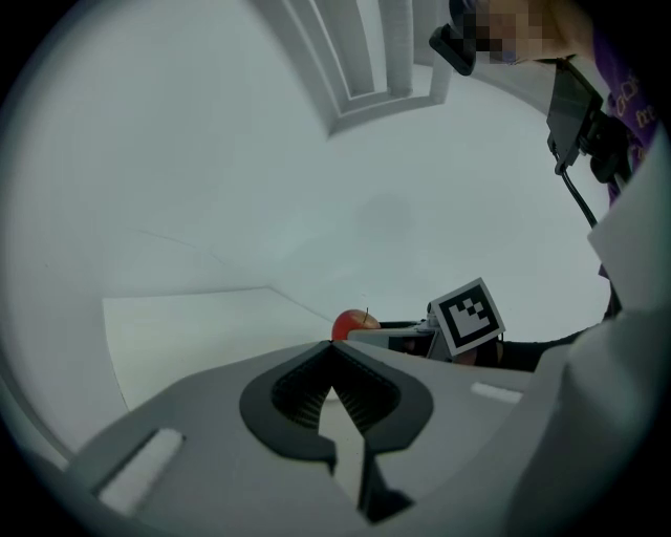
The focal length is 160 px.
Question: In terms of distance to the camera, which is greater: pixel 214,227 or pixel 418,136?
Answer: Pixel 418,136

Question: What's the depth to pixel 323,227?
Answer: 66.6 cm

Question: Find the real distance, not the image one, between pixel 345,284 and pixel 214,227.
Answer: 49.1 cm

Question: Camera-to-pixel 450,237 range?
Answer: 52.0 cm

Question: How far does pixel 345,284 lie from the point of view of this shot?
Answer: 62.5 cm

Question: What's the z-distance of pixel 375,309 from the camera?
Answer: 58.6 cm

